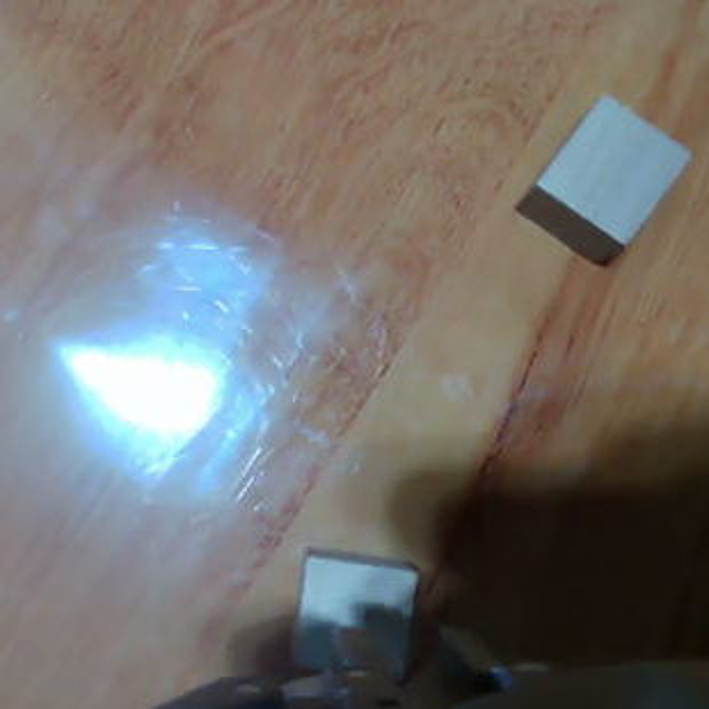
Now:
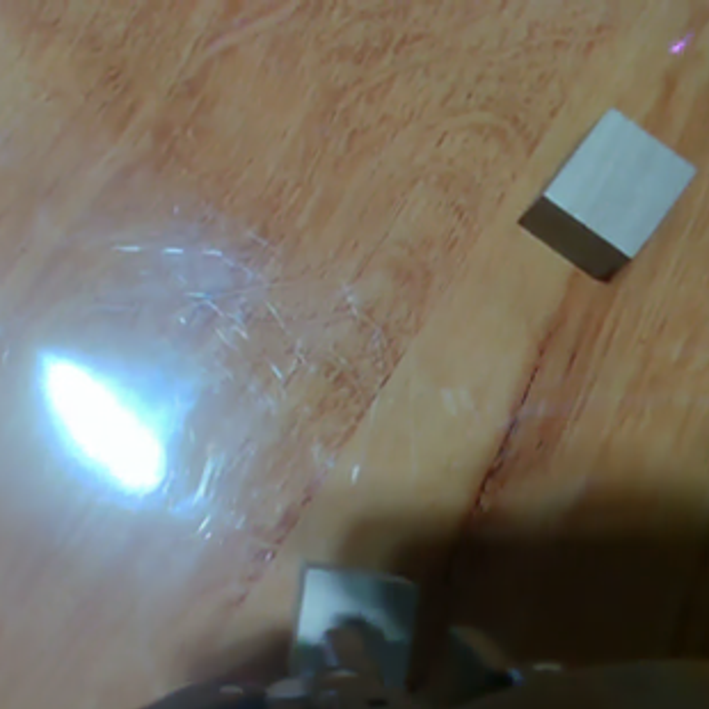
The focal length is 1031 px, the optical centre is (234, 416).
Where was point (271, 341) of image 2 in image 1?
[272, 333]
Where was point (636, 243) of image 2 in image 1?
[631, 229]
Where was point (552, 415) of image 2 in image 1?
[551, 399]
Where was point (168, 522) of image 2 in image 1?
[175, 511]
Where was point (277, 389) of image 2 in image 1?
[279, 380]
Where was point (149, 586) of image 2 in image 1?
[159, 573]
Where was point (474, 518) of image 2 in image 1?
[474, 502]
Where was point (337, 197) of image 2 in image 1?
[335, 188]
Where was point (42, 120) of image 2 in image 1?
[43, 119]
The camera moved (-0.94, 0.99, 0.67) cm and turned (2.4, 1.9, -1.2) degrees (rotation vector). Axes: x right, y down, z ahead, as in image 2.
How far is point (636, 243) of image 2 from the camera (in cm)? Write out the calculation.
Match in image 1: (631, 229)
Lens distortion: small
Corrected for the turn = (631, 229) rotated by (-2.4, -1.9, 1.2) degrees = (593, 283)
Disparity in x = 593 - 636 = -43 px
Pixels from centre = 593 - 234 = 359 px
Depth = (focal length * move right - pixels from centre * move ahead) / disparity = (1031 * (-0.94) - 359 * 0.67) / (-43) = (-969.14 - 240.53) / (-43) = -1209.67 / (-43) = 28.1 cm
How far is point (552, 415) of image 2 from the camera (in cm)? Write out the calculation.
Match in image 1: (551, 399)
Lens distortion: small
Corrected for the turn = (551, 399) rotated by (-2.4, -1.9, 1.2) degrees = (514, 448)
Disparity in x = 514 - 552 = -38 px
Pixels from centre = 514 - 234 = 280 px
Depth = (focal length * move right - pixels from centre * move ahead) / disparity = (1031 * (-0.94) - 280 * 0.67) / (-38) = (-969.14 - 187.6) / (-38) = -1156.74 / (-38) = 30.4 cm
